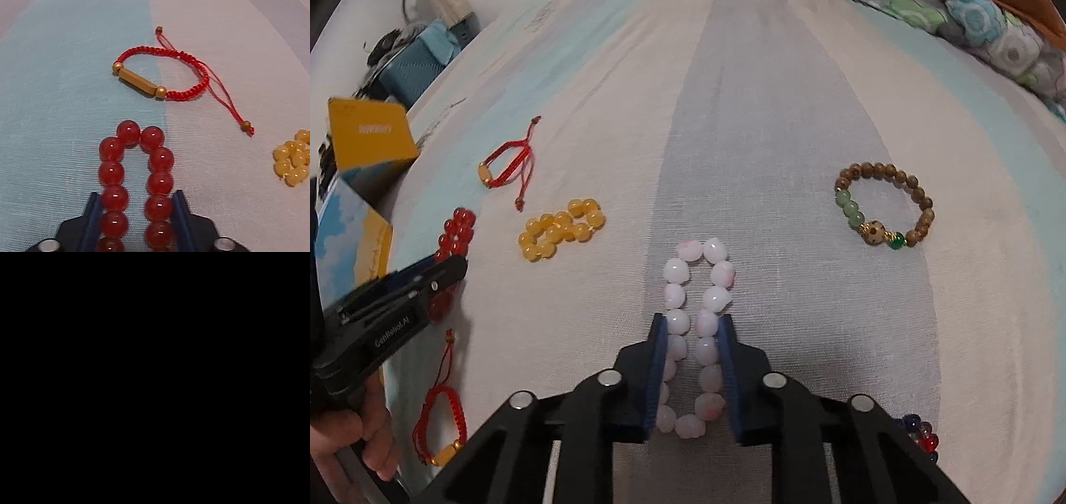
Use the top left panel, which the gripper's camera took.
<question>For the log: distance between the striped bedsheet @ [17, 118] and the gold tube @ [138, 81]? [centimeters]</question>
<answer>roughly 8.3 centimeters</answer>
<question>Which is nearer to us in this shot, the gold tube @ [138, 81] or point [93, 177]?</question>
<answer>point [93, 177]</answer>
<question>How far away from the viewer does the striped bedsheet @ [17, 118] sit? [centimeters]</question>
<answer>roughly 14.3 centimeters</answer>
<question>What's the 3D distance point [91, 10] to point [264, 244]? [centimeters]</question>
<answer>roughly 25.6 centimeters</answer>
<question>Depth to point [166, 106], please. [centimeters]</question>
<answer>roughly 15.8 centimeters</answer>
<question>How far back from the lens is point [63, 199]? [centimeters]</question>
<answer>roughly 11.7 centimeters</answer>
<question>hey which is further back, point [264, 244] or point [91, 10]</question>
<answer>point [91, 10]</answer>
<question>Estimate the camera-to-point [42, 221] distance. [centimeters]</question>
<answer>roughly 10.9 centimeters</answer>
